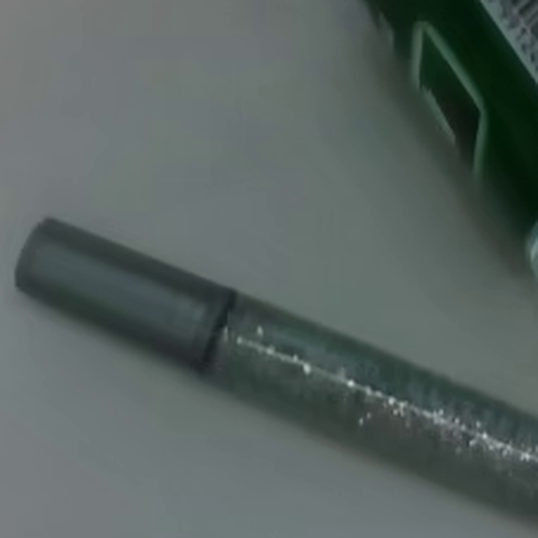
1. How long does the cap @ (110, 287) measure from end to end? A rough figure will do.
3 cm
